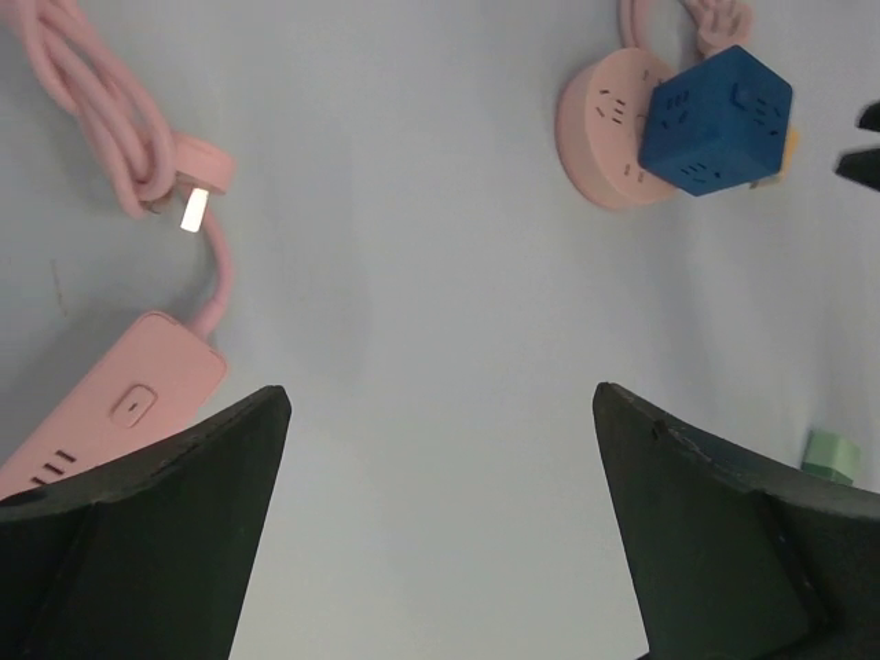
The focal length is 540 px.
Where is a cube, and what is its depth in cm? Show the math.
Location: (717, 127)
Edges: (703, 194), (735, 47)
Size in the image = sqrt((735 - 703)**2 + (194 - 47)**2) = 150 px
True size ~ 8.9 cm
Depth = focal length * true size / size in the image = 540 * 8.9 / 150 = 32.0 cm
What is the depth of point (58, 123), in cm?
22.8
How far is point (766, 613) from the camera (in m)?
0.07
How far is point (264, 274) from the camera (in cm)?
27.0
